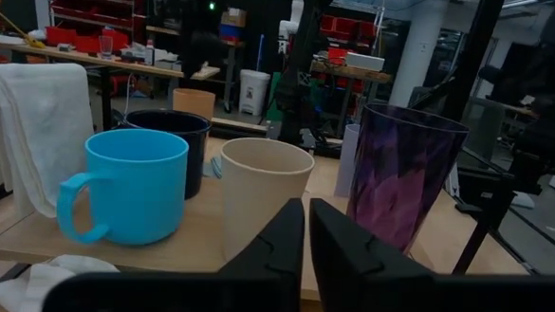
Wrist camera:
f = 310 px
the point at (161, 234) camera distance:
0.294 m
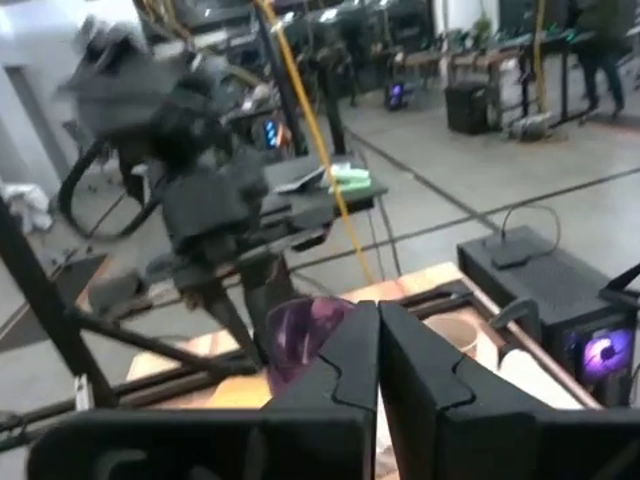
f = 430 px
the point at (335, 278) camera distance:
2.836 m
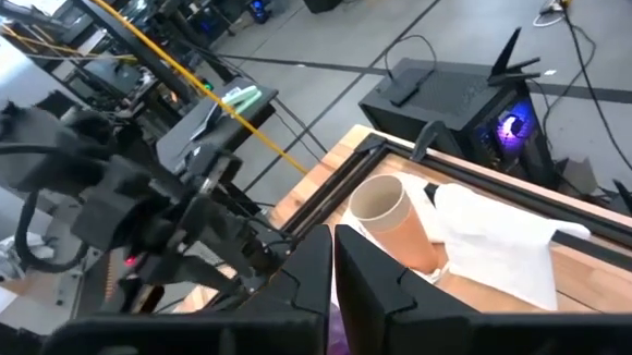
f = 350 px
the point at (347, 185) camera distance:
0.785 m
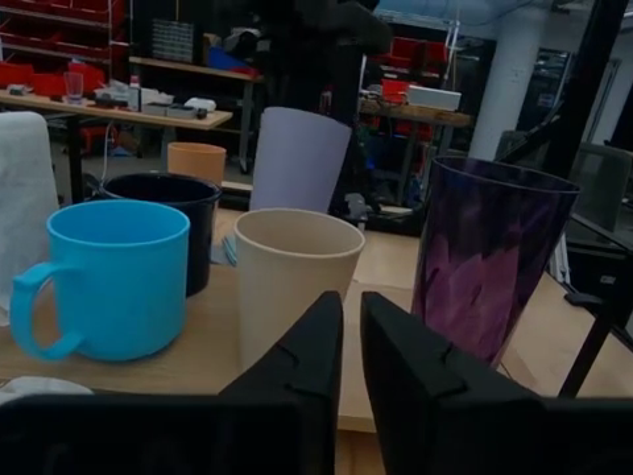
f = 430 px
the point at (302, 118) camera distance:
0.357 m
